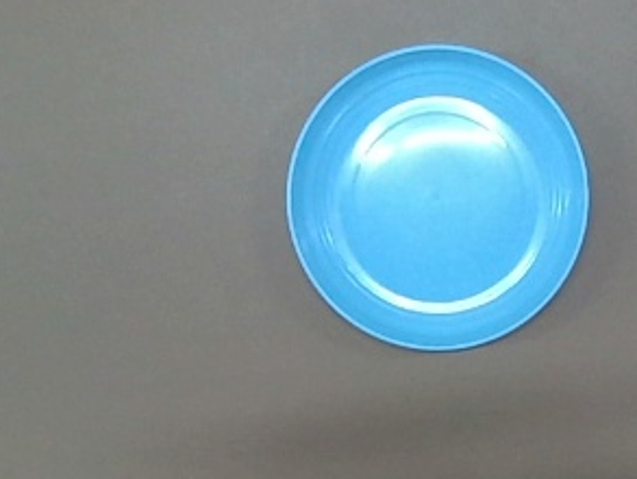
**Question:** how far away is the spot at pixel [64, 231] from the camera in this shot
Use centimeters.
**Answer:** 61.0 cm, roughly.

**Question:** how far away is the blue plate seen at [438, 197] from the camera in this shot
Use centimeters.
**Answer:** 56.7 cm, roughly.

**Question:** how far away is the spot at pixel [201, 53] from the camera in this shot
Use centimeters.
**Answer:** 59.1 cm, roughly.

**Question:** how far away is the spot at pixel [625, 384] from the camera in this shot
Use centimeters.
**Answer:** 55.9 cm, roughly.

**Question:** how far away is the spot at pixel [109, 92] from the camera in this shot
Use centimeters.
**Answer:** 60.1 cm, roughly.

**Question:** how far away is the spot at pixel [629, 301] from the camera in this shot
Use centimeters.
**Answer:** 55.7 cm, roughly.

